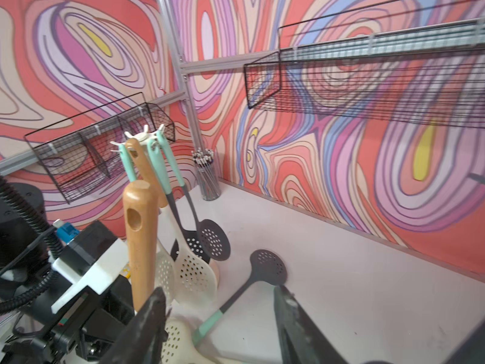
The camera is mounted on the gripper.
1. Along the gripper's forward direction, how far do the fingertips have left to the teal handle at (162, 139)?
[A] 7.7 centimeters
[B] 14.6 centimeters
[C] 27.4 centimeters
C
2. Ignoring left-right and up-down, how far ahead of the fingers along the gripper's axis is the wooden handle at (140, 196)?
[A] 17.1 centimeters
[B] 2.4 centimeters
[C] 4.7 centimeters
[D] 8.9 centimeters
C
3. Per the end effector's camera, does it need to go up or down to point at the wooden handle at (140, 196)?
[A] up
[B] down
A
